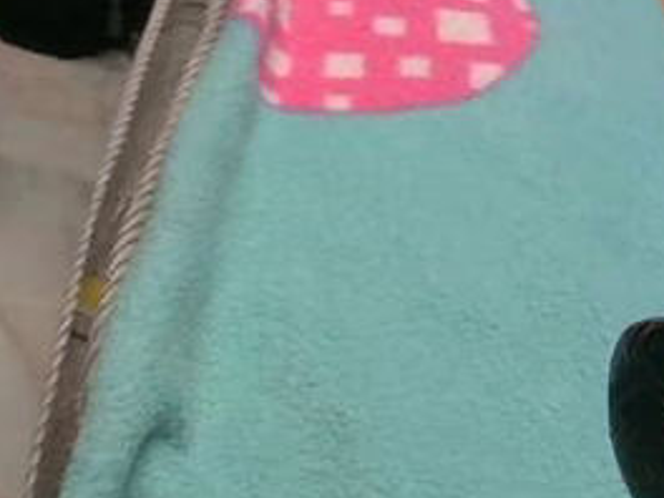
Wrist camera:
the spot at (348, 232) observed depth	25.6 centimetres
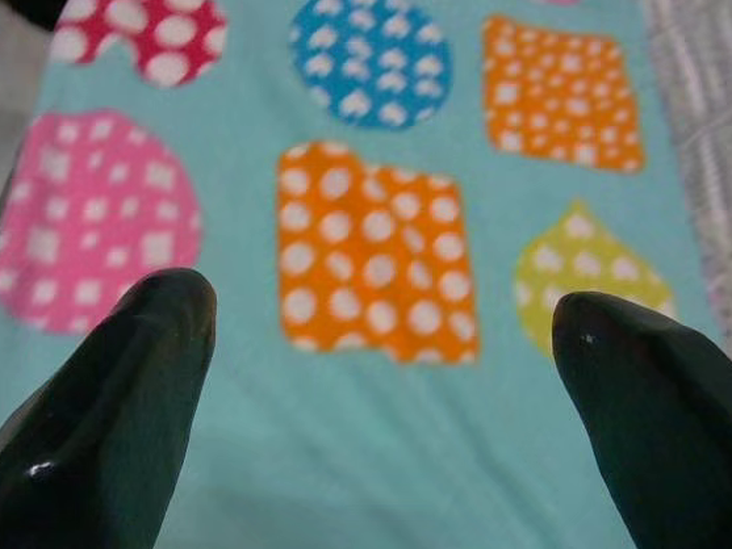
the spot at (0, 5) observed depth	82.2 centimetres
